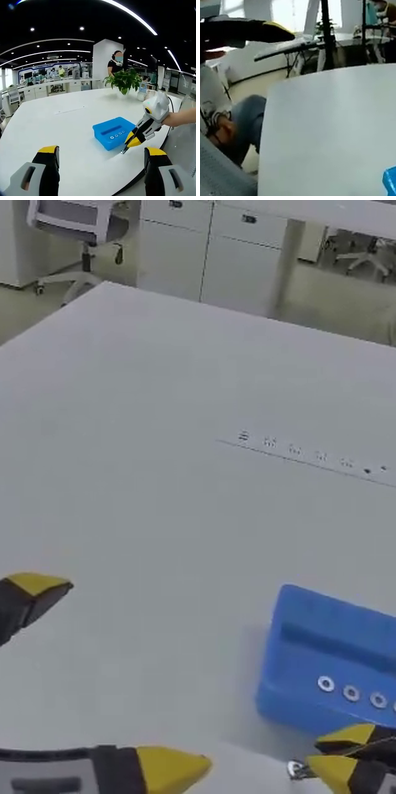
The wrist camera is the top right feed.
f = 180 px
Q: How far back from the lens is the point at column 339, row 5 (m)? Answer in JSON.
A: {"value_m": 3.992}
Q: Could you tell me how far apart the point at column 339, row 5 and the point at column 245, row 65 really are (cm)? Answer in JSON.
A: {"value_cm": 263.1}
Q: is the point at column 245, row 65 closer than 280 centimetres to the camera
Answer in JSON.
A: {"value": false}
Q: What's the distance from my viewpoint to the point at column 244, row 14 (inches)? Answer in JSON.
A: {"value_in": 157.3}
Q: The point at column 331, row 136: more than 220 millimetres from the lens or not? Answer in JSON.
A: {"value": true}
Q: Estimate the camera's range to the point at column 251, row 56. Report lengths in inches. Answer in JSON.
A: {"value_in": 174.9}
